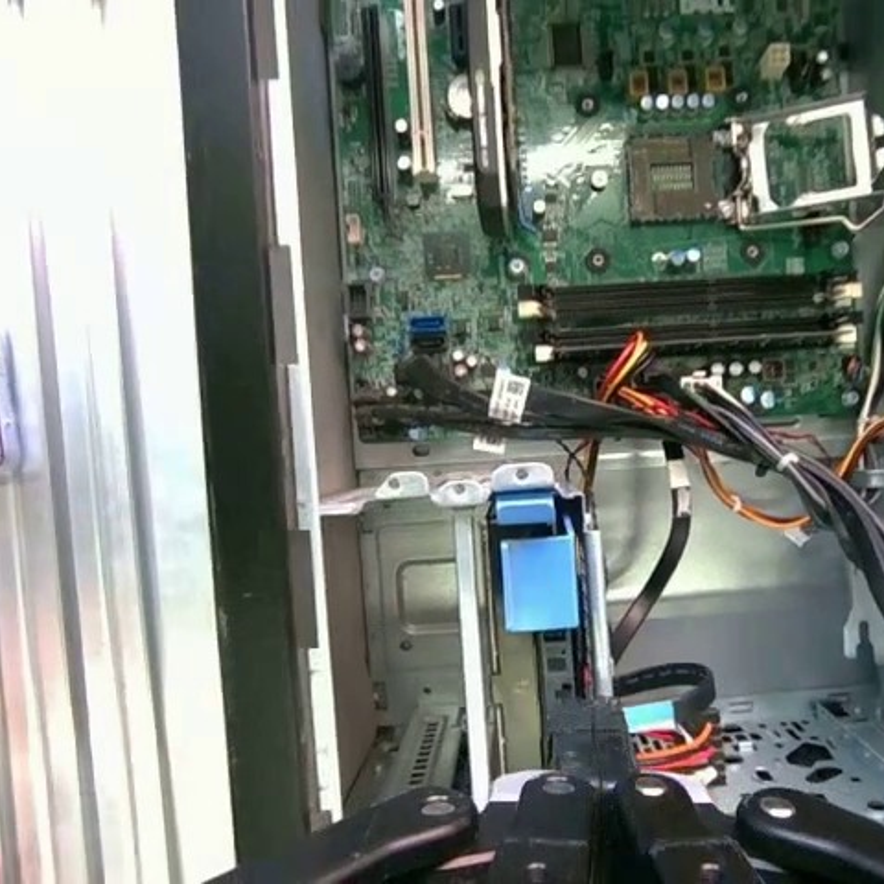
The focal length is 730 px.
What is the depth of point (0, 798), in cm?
35.7
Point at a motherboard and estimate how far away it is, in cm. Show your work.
Location: (569, 170)
Endpoints: (341, 209), (833, 209)
Size in pixels = 833 - 341 = 492 px
Actual size ≈ 23.2 cm
Distance from the camera = focal length × actual size / size in pixels = 730 × 23.2 / 492 = 34.4 cm
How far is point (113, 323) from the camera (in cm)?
35.5
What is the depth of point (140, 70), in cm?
35.5
